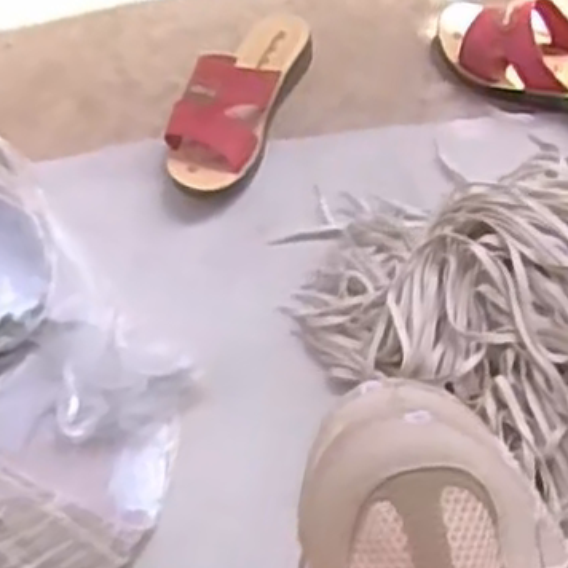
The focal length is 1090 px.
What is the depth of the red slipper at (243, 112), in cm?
106.9
